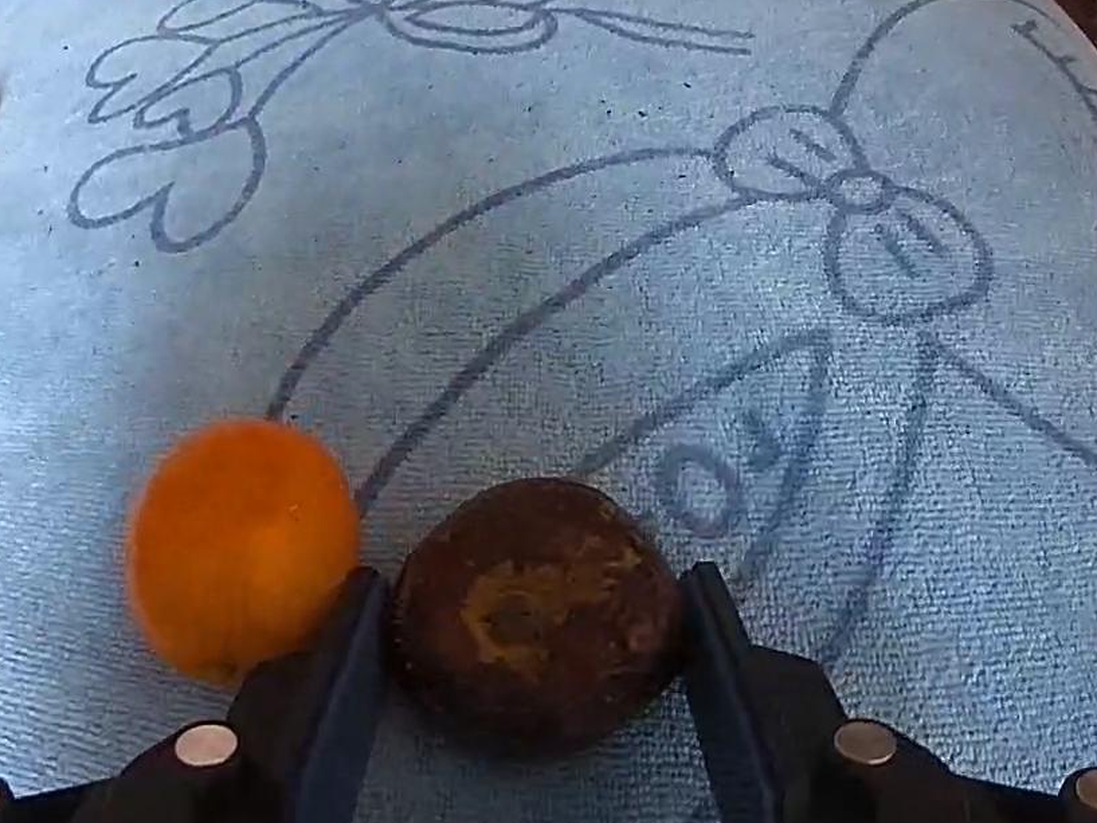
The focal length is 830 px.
To grab the orange citrus fruit at pixel [241, 535], should the gripper move toward the left or right side of the image?
A) left
B) right
A
Would the orange citrus fruit at pixel [241, 535] have to shift left in the image to move horizontally toward the dark brown fruit at pixel [531, 607]?
A) no
B) yes
A
